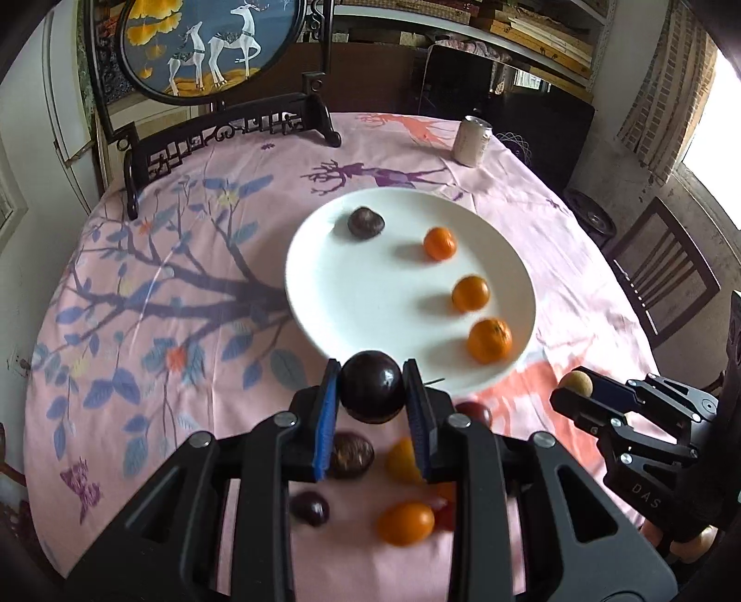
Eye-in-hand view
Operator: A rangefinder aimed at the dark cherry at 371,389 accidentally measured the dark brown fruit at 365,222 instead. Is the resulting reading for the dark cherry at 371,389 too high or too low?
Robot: too high
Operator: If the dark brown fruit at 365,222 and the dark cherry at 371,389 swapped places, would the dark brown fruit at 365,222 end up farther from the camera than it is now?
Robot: no
